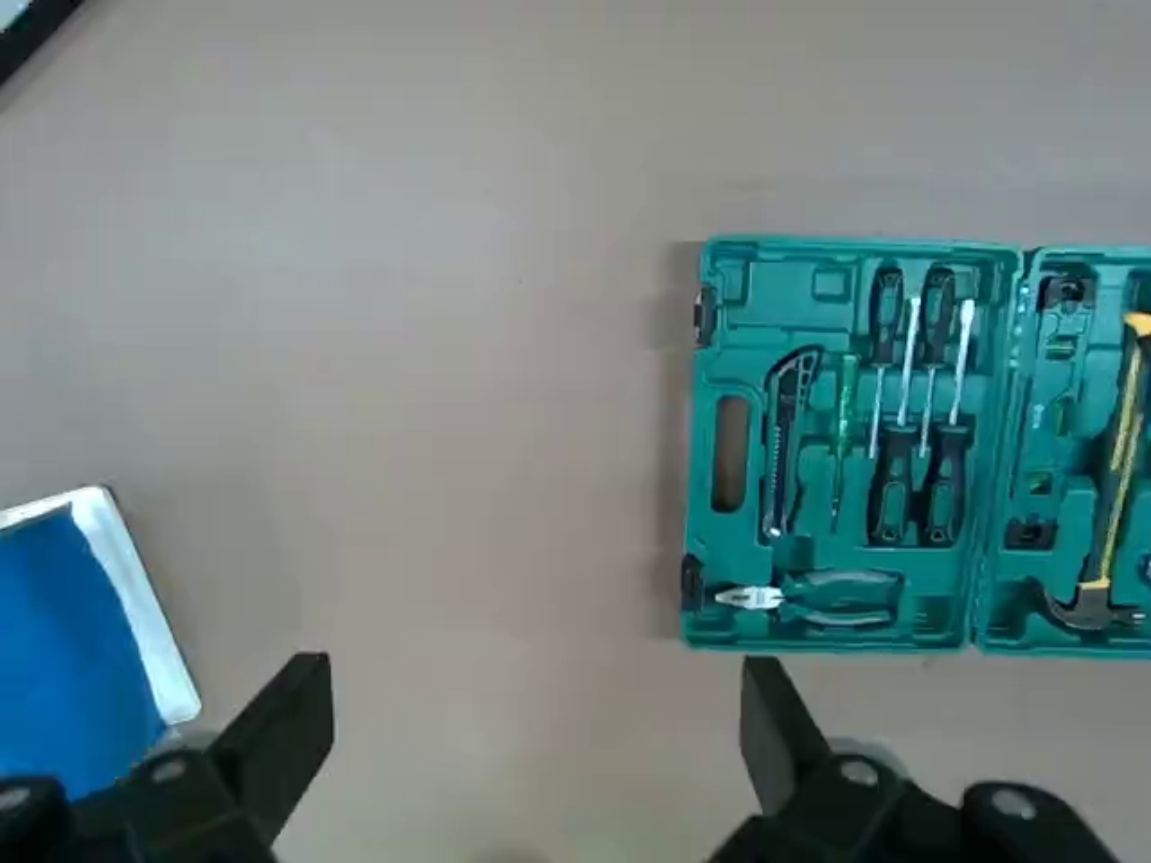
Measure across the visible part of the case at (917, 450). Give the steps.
True span ≈ 35.5 cm
Endpoints: (915, 649), (920, 241)
Apparent span = sqrt((920 - 915)^2 + (649 - 241)^2) = 408 px
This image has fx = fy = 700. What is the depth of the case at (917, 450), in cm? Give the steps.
Distance from the camera = focal length * true span / apparent span = 700 * 35.5 / 408 = 60.9 cm
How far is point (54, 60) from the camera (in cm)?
55.6
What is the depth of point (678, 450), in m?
0.615
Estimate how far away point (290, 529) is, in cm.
63.2
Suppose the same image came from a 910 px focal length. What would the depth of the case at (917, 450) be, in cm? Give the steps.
Distance from the camera = focal length * true span / apparent span = 910 * 35.5 / 408 = 79.2 cm
